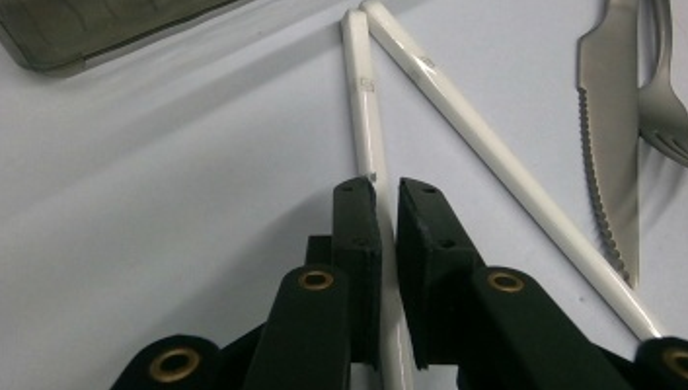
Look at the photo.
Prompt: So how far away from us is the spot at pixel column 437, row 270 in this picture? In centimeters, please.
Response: The depth is 7.5 centimeters.

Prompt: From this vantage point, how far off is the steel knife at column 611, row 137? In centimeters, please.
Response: It's roughly 14.0 centimeters from the lens.

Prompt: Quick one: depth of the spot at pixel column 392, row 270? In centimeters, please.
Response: It's 9.5 centimeters away.

